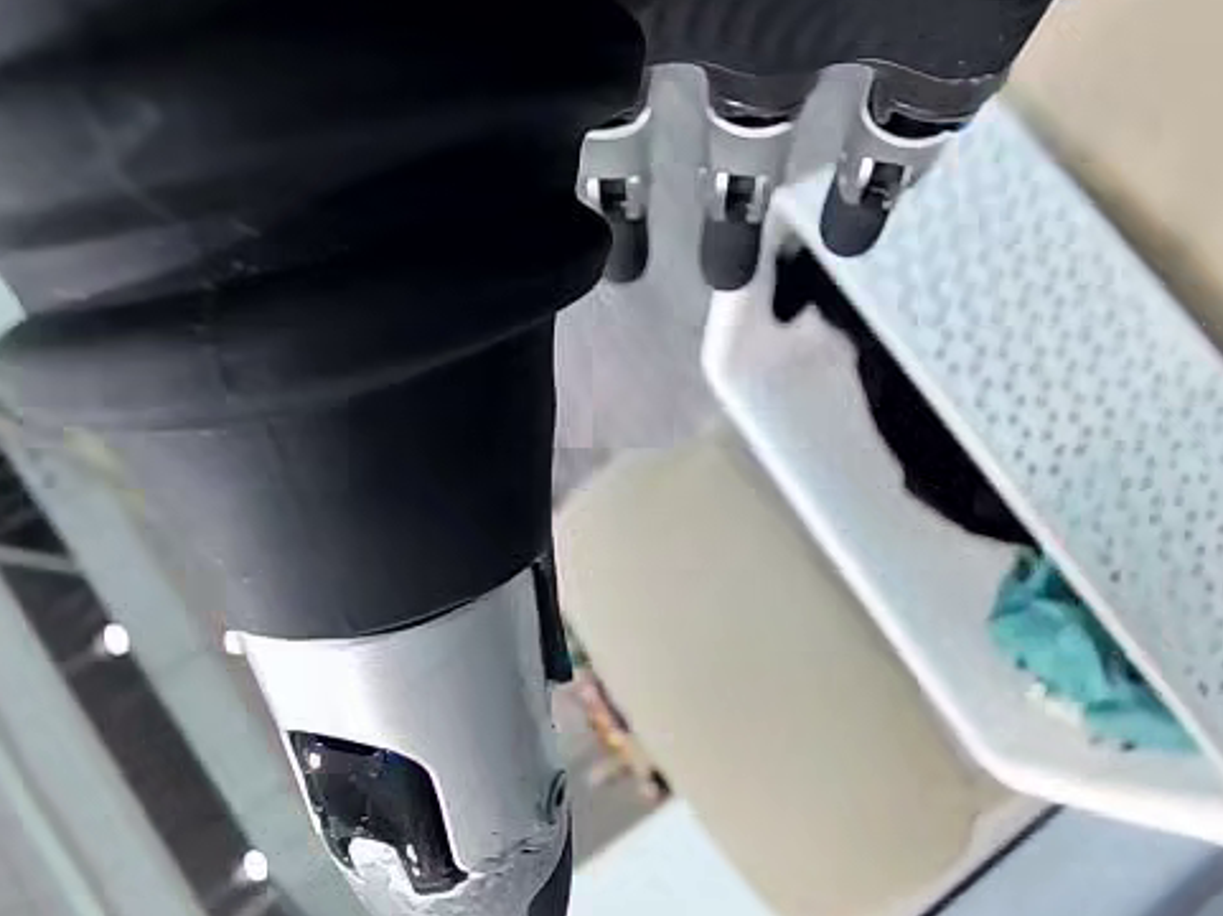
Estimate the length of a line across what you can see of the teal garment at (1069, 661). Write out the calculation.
Real span ~ 12.9 cm
Opposite edges: (1005, 581), (1139, 747)
Span in the image = sqrt((1139 - 1005)**2 + (747 - 581)**2) = 213 px
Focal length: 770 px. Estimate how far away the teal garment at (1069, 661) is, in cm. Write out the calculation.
Depth = focal length * real span / span in the image = 770 * 12.9 / 213 = 46.6 cm
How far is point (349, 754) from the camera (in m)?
0.074
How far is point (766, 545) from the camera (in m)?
0.649
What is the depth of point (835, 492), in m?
0.588
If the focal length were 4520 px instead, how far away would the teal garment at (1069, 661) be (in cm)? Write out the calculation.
Depth = focal length * real span / span in the image = 4520 * 12.9 / 213 = 273.7 cm
